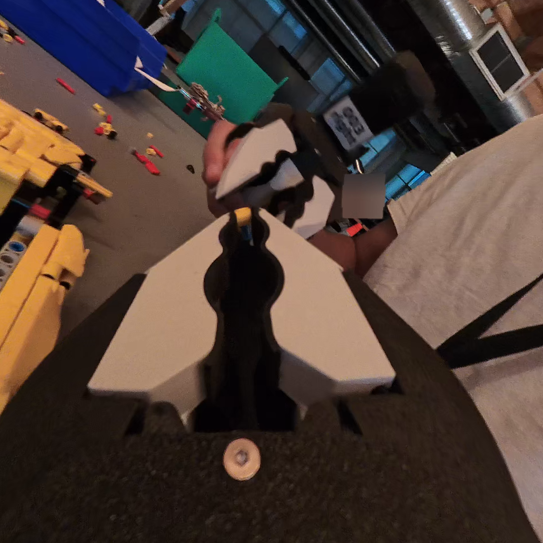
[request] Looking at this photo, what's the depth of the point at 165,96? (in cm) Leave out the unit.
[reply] 74.8
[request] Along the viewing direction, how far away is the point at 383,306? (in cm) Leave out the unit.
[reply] 8.8
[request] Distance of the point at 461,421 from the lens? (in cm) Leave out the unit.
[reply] 6.5
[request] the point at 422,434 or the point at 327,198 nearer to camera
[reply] point at 422,434
